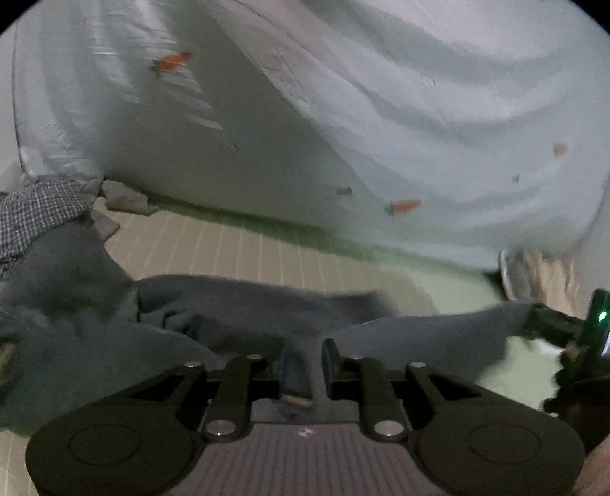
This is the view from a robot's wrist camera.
The 3D distance between pixel (390, 218) and pixel (170, 153) comes to 44.9 centimetres.
The distance between the lens and pixel (404, 99) is 36.0 centimetres.
Along the optical axis, pixel (170, 153) is offset behind pixel (186, 89) by 9.1 centimetres.
The distance of pixel (362, 250) from pixel (522, 395) is about 50.3 centimetres.
The distance between the lens and pixel (362, 250) is 63.9 centimetres.
The camera is separated from pixel (390, 218) by 57.3 centimetres.
